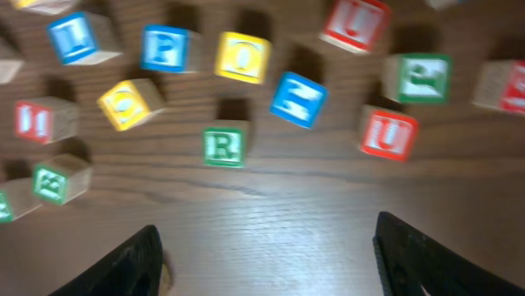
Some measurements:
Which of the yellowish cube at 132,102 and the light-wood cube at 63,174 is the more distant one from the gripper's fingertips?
light-wood cube
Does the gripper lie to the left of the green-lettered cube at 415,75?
yes
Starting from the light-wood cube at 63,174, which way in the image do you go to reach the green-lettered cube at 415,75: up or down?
up
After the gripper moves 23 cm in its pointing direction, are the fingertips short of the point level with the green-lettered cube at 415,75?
no
